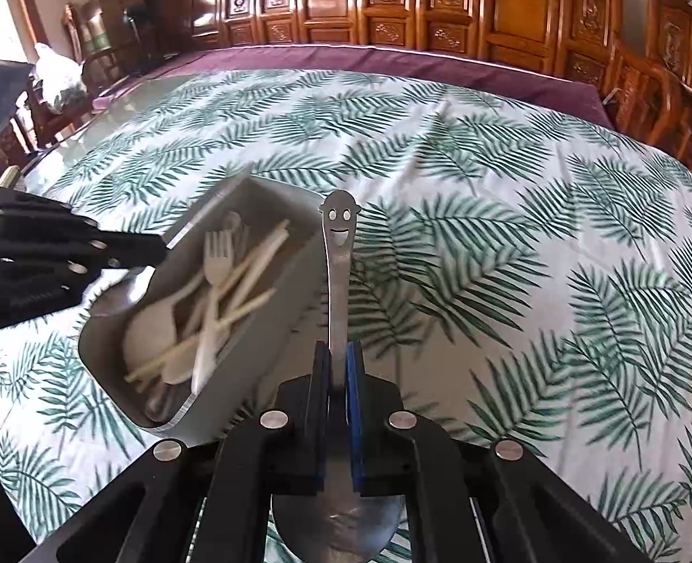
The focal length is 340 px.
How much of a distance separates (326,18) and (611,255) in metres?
1.273

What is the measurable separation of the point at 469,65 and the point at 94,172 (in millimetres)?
997

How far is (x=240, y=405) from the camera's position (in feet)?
0.707

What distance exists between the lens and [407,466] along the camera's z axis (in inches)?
2.78

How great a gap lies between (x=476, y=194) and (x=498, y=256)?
80 millimetres

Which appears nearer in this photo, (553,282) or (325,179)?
(553,282)

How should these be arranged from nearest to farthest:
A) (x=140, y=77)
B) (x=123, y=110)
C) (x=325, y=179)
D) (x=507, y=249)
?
(x=507, y=249) → (x=325, y=179) → (x=123, y=110) → (x=140, y=77)

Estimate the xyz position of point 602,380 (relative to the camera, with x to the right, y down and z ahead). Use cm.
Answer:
(19.1, 7.6, 19.5)

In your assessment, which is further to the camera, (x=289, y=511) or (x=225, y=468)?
(x=289, y=511)

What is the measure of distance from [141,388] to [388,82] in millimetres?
559

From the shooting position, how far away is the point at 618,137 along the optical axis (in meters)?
0.381

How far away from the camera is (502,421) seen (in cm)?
19.3

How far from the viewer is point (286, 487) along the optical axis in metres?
0.066

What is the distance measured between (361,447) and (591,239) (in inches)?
12.66

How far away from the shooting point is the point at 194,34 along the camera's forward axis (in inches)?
50.49

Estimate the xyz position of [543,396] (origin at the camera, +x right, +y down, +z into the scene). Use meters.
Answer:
(0.136, 0.080, 0.198)

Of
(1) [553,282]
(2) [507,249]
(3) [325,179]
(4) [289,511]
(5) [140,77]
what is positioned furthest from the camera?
(5) [140,77]

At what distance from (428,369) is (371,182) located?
20.2 centimetres

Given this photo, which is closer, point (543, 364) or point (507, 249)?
point (543, 364)

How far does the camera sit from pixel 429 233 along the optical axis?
29.1 centimetres

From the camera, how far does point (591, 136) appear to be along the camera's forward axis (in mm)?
389

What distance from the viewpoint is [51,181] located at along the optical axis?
1.532ft

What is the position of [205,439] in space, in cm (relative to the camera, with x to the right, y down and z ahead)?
(-9.1, 10.5, 19.5)
